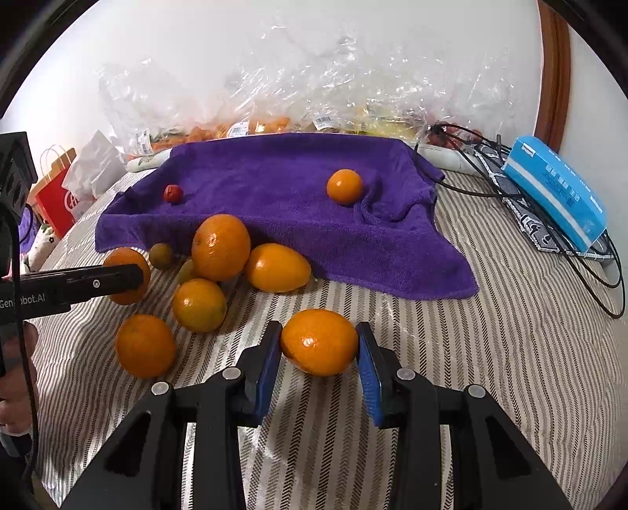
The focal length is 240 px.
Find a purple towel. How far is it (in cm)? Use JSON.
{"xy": [382, 243], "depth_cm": 14.2}
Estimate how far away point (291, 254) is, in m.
0.151
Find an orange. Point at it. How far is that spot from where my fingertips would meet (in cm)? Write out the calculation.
Where the fingertips would meet: at (320, 333), depth ≈ 12.9 cm
Orange: at (319, 340), depth ≈ 9.9 cm
Ahead = object depth - fingertip depth = 9.9 - 12.9 = -3.0 cm
Right of the fingertips ≈ -0.1 cm
Down from the fingertips ≈ -0.5 cm
Distance = √(ahead² + right² + down²) = √((-3.0)² + (-0.1)² + (-0.5)²) = 3.0 cm
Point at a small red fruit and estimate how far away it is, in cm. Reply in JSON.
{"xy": [173, 193], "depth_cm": 24.0}
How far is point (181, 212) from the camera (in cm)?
23.5
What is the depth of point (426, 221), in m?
0.147
